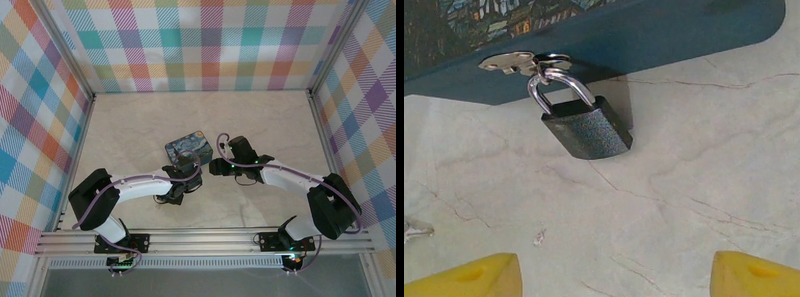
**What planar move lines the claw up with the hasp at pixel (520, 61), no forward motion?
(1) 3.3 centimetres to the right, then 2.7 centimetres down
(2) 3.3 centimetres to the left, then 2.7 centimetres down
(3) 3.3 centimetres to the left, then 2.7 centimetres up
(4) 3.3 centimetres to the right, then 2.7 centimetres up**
3

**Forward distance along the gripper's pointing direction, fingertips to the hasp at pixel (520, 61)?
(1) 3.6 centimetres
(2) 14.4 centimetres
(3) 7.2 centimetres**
3

